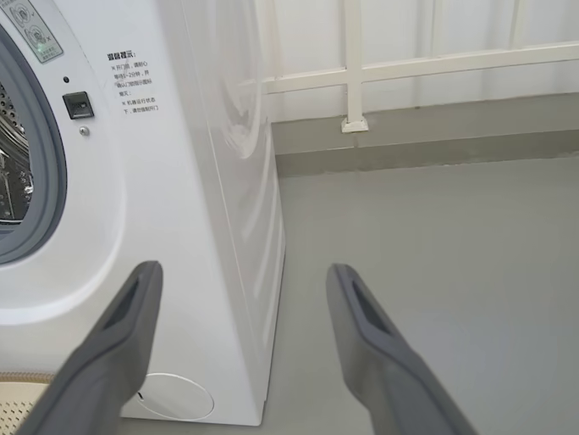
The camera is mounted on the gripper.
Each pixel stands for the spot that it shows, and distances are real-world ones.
The point at (x=206, y=188) and the point at (x=296, y=37) sit about 80.9 centimeters from each other.
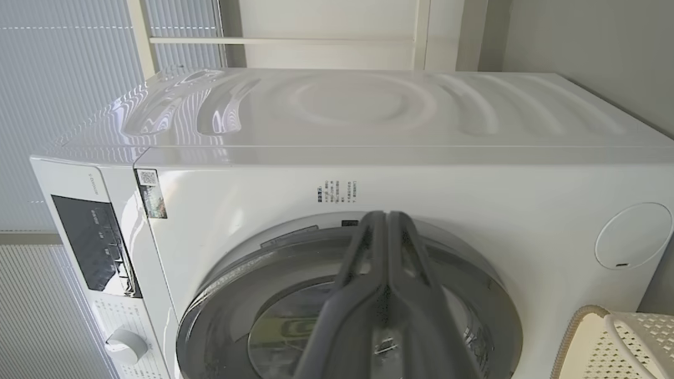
The point at (x=130, y=37) and the point at (x=637, y=331) sit about 132.2 centimeters from each other.
